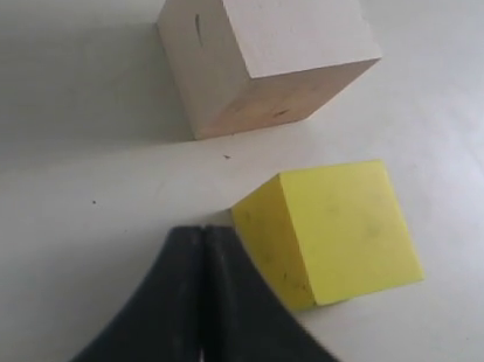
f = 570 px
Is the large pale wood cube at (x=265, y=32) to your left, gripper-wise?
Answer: Nope
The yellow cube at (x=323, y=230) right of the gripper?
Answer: Yep
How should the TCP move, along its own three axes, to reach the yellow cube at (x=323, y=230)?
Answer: Right: 5.3 cm; down: 6.7 cm; forward: 12.4 cm
